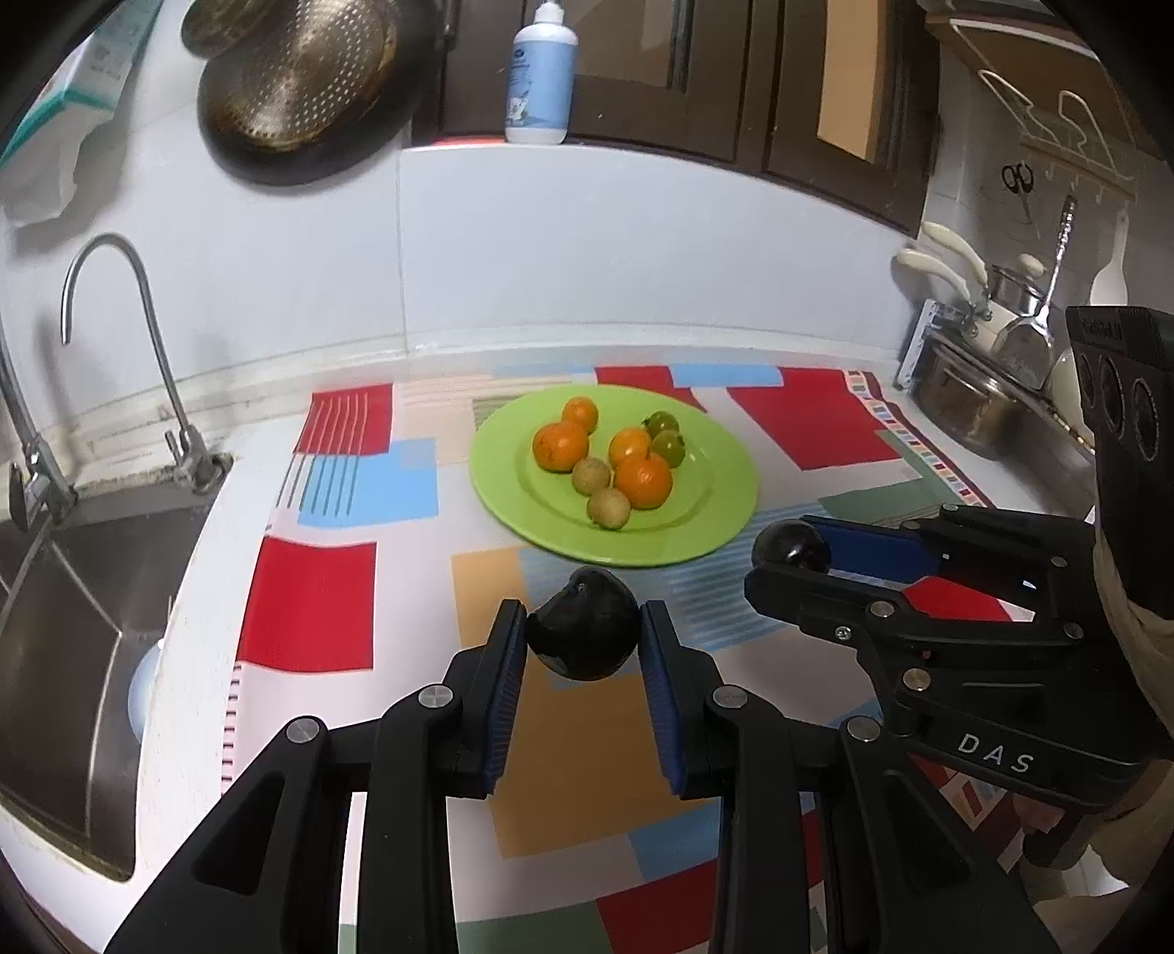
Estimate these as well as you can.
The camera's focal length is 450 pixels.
the depth move for the dark plum to reach the green plate located at (727, 470), relative to the camera, is farther
Toward the dark plum, the green plate located at (727, 470) must move in the image in this vertical direction: down.
